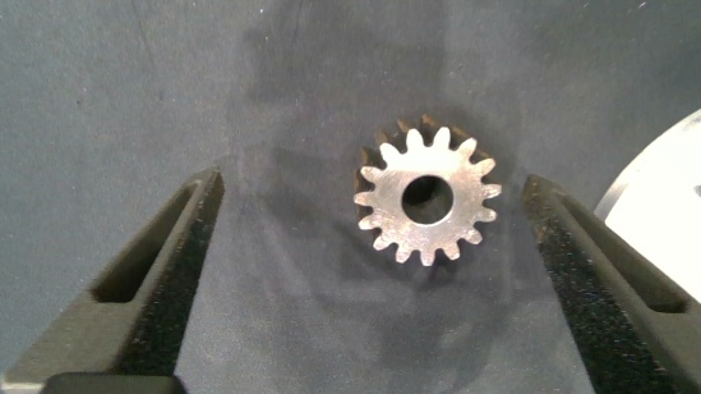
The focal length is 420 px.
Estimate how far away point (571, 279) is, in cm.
9.8
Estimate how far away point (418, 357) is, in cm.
17.0
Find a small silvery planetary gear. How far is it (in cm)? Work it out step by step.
Position in the image: (424, 192)
Endpoints: (364, 158), (474, 223)
Size in the image = √((474 − 364)² + (223 − 158)²) = 128 px
Actual size ≈ 3.8 cm
Distance from the camera = focal length × actual size ÷ size in the image = 420 × 3.8 ÷ 128 = 12.5 cm
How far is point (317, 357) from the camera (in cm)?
17.0
